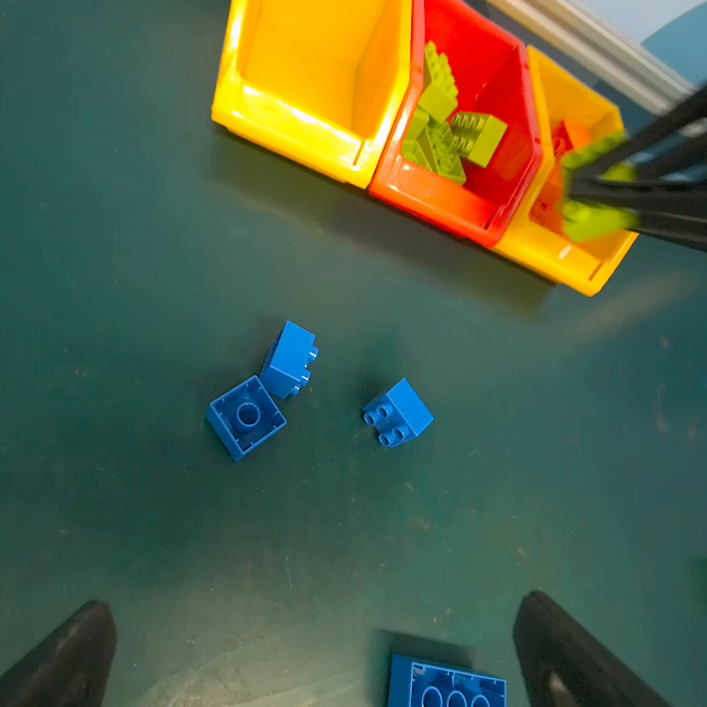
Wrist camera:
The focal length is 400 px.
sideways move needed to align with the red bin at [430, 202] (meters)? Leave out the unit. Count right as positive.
0.100

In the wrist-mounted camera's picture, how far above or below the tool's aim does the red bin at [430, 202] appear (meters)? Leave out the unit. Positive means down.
-0.066

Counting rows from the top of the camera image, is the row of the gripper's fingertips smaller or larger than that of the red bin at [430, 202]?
larger

